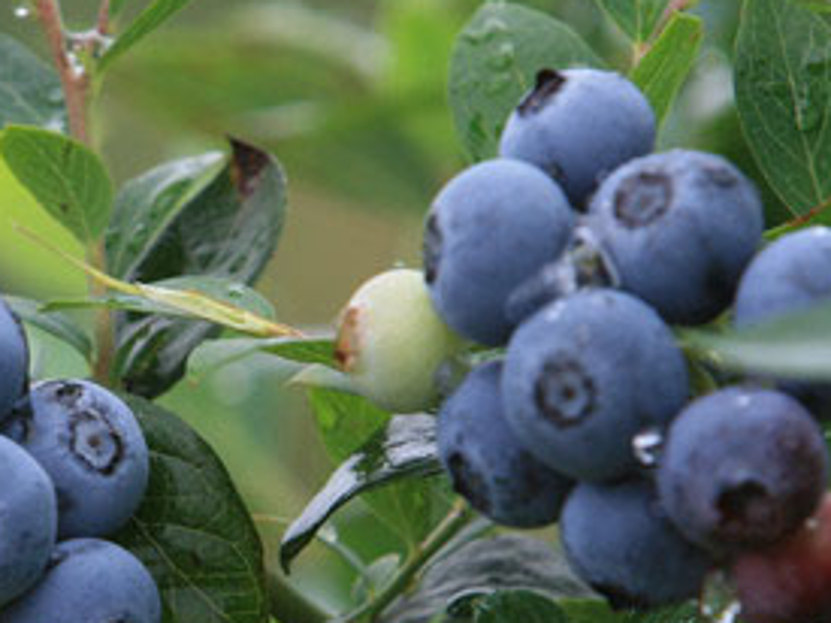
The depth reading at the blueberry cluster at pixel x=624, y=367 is 9 inches.
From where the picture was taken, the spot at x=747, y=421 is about 9 inches away.
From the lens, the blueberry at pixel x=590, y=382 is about 9 inches away.
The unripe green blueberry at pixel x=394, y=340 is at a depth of 10 inches.
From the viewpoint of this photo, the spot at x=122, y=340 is 12 inches away.
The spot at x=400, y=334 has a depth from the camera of 10 inches.
